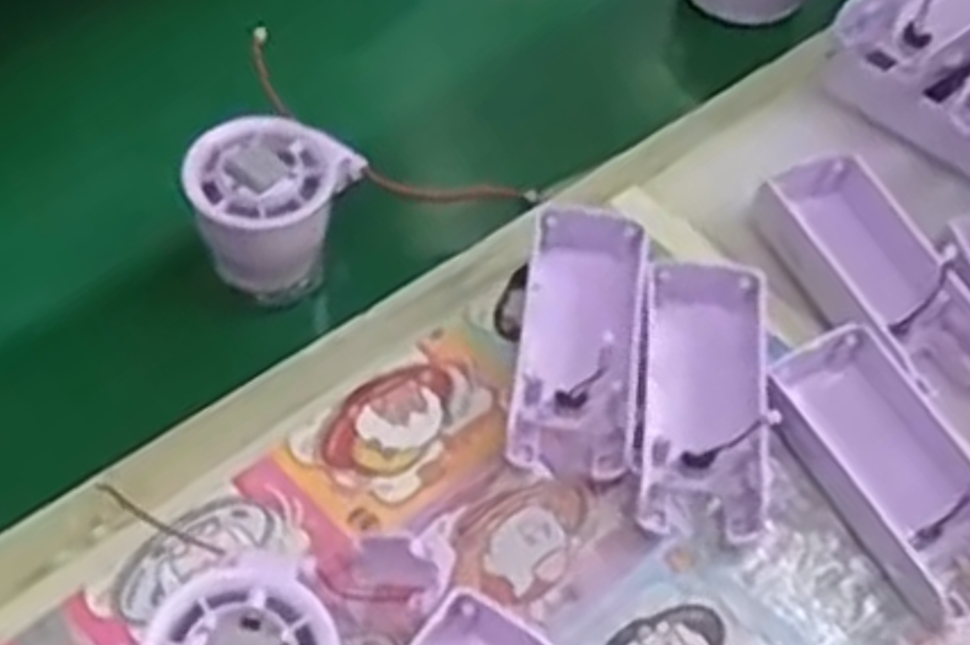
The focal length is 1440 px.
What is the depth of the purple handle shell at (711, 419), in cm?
52.9
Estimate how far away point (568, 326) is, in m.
0.53
